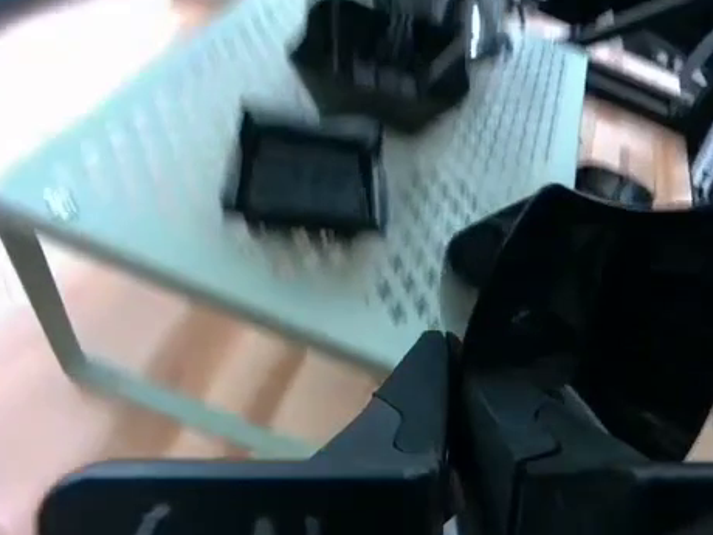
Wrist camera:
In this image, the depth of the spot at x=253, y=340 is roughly 35 centimeters.
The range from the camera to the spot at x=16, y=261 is 23 centimeters.
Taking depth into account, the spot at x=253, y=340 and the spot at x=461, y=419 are 28 centimeters apart.
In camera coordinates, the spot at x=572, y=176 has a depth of 29 centimeters.
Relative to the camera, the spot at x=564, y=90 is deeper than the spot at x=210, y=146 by 11 centimeters.
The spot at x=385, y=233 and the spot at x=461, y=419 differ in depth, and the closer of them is the spot at x=461, y=419.
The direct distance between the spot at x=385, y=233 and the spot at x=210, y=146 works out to 9 centimeters.
